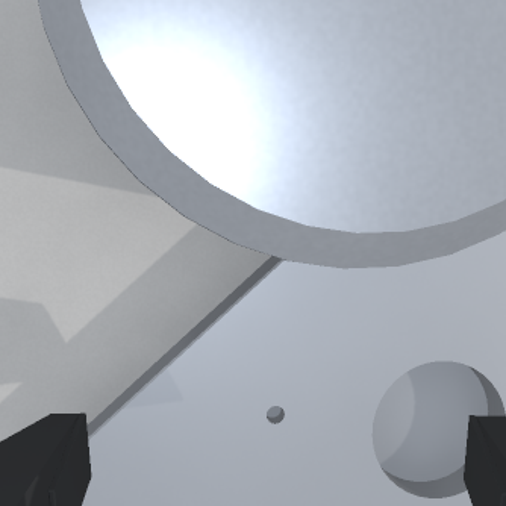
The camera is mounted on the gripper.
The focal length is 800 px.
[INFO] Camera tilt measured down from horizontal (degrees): 80
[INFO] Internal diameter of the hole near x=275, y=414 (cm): 0.4
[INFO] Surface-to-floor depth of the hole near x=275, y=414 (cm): 0.5
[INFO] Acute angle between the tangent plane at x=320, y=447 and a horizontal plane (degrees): 0
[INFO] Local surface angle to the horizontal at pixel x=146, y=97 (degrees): 0
